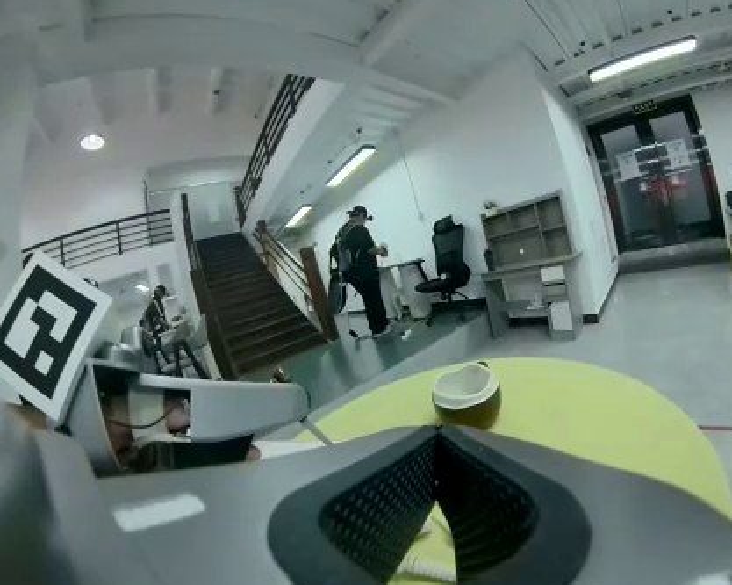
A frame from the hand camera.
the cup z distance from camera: 1ft
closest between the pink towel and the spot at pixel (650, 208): not in this picture
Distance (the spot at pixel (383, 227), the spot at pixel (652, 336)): 12ft
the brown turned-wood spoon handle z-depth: brown turned-wood spoon handle not visible
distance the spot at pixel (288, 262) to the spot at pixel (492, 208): 11ft
